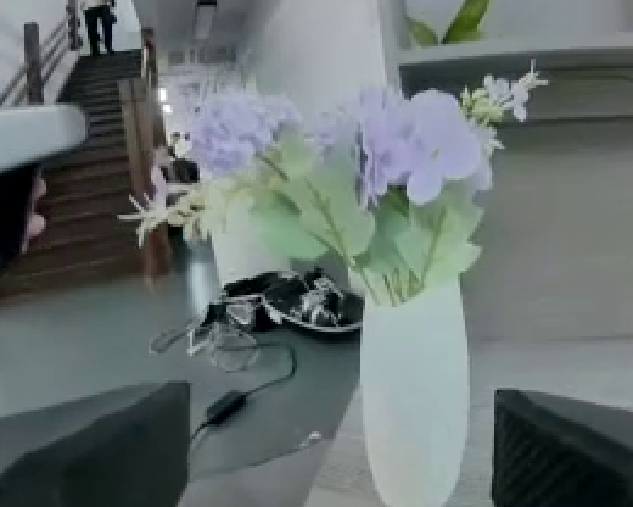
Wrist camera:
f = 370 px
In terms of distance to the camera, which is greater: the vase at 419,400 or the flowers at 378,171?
vase
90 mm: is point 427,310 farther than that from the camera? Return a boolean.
True
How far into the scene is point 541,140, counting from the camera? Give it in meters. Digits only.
0.354
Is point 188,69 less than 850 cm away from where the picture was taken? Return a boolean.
True
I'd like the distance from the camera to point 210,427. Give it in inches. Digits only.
38.6
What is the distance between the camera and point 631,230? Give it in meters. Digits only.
0.347
